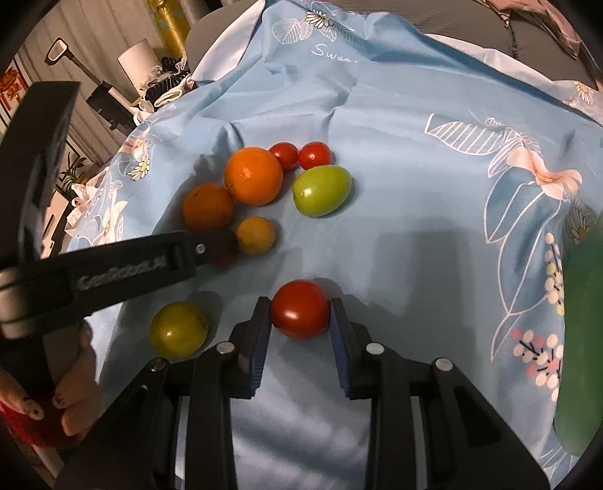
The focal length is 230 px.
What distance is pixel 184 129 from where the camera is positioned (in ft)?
0.887

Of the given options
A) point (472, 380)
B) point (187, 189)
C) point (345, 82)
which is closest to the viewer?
point (472, 380)

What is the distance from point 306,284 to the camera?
0.384 ft

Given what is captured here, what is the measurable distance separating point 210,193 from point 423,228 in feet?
0.502

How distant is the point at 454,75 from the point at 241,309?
45.7 centimetres

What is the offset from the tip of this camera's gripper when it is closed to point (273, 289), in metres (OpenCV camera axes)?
(-0.020, -0.009, 0.017)

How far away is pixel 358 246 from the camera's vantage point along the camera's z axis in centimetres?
14.8

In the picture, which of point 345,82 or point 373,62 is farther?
point 373,62

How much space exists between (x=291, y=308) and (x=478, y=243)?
132mm

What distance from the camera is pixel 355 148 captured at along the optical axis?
18.1 cm

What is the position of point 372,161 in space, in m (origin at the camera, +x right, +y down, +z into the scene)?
(0.058, -0.070, 0.176)

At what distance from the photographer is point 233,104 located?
0.288 m

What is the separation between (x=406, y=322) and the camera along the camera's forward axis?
0.118 metres

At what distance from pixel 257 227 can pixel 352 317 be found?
0.082 metres

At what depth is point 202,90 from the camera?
375 mm

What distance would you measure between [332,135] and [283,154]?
0.158 feet

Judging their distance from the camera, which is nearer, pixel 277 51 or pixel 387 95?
pixel 387 95

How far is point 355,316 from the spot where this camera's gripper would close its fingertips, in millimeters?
30

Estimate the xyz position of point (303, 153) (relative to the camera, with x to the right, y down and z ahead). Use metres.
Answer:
(0.000, -0.075, 0.176)

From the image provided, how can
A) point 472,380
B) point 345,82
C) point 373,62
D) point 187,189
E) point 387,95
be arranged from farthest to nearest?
point 373,62 → point 345,82 → point 387,95 → point 187,189 → point 472,380

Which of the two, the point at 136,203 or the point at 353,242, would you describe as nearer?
the point at 353,242

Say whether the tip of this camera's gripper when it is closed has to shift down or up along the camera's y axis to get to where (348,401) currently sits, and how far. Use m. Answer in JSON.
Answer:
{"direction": "down", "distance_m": 0.048}

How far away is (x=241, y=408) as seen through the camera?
0.111 meters

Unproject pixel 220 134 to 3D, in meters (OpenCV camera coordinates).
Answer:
(-0.081, -0.110, 0.199)

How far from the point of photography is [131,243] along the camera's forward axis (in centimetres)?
6.2

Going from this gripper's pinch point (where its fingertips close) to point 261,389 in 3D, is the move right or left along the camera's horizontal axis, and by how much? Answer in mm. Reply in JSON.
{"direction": "left", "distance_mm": 25}

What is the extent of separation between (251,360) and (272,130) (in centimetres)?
19.6
